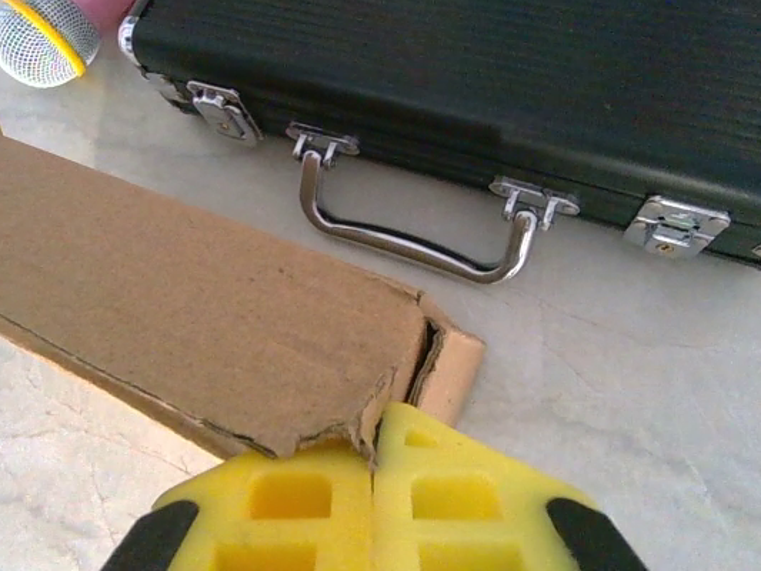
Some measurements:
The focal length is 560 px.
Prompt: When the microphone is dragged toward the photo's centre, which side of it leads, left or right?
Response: right

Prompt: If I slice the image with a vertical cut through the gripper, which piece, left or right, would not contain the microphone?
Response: right

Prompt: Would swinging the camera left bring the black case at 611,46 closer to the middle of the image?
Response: no

